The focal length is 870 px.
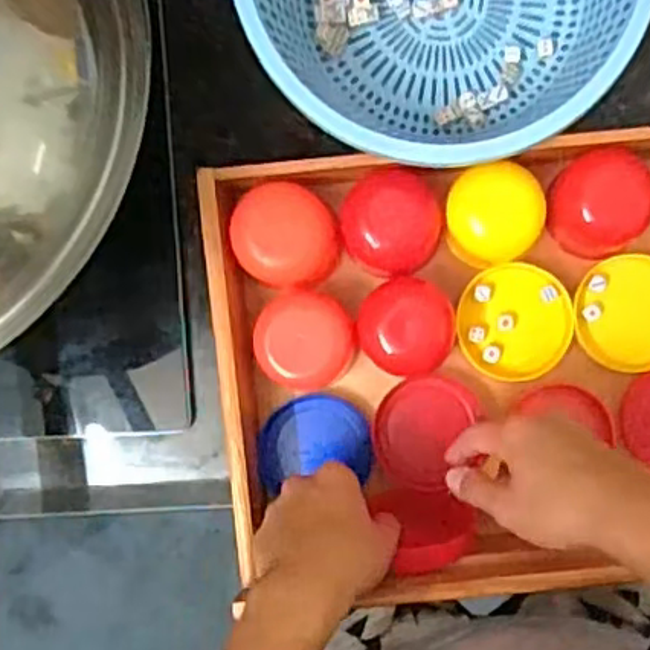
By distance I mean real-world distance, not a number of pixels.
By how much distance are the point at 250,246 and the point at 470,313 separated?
6.74 inches

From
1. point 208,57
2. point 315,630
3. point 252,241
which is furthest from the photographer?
point 208,57

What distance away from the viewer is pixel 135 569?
158.8cm

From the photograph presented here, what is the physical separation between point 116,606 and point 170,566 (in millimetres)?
125

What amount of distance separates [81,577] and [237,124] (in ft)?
3.70

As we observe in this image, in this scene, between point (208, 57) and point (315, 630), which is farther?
point (208, 57)

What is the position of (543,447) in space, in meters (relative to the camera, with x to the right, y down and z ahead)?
(0.135, 0.076, 0.514)

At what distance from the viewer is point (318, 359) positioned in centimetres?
63.0

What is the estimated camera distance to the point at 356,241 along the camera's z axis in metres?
0.63

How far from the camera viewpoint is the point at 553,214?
0.64 meters

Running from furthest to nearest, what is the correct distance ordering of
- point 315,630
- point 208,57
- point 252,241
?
point 208,57
point 252,241
point 315,630

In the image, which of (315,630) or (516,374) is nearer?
(315,630)

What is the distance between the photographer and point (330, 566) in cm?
49.4

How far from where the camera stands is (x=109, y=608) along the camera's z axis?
1599 mm

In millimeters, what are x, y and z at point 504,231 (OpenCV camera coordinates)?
(131, -66, 623)

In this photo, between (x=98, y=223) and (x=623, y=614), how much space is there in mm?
467

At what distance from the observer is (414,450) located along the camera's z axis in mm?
674

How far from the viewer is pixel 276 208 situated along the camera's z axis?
624 millimetres

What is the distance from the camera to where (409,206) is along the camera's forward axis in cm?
62.4

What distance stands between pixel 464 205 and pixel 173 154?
0.771ft

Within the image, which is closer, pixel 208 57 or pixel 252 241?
pixel 252 241

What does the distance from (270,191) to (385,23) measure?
0.17m

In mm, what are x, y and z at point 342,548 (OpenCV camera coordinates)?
(12, 134, 510)
